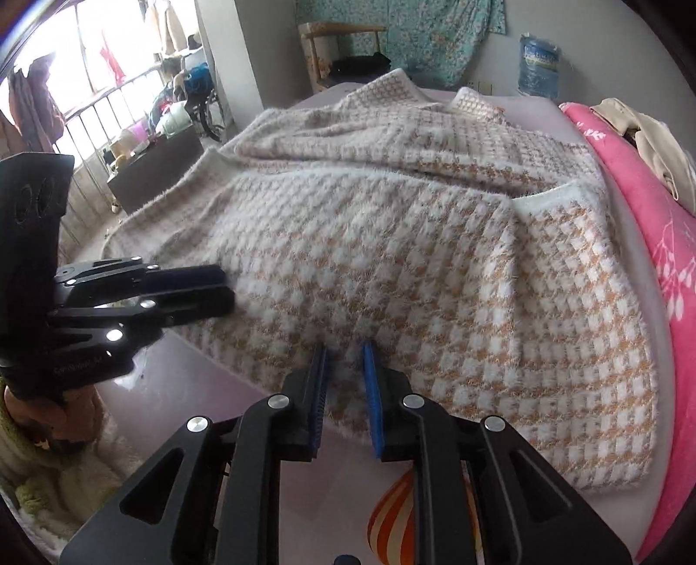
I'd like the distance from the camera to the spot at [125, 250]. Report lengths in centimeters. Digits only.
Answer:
19.9
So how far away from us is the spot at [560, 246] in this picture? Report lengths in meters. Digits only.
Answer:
0.125
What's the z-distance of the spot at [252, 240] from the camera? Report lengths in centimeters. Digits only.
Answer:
16.1
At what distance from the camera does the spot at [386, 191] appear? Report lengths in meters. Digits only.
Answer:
0.165
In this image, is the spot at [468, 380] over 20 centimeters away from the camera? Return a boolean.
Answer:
False
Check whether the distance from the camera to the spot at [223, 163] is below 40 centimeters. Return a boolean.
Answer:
True
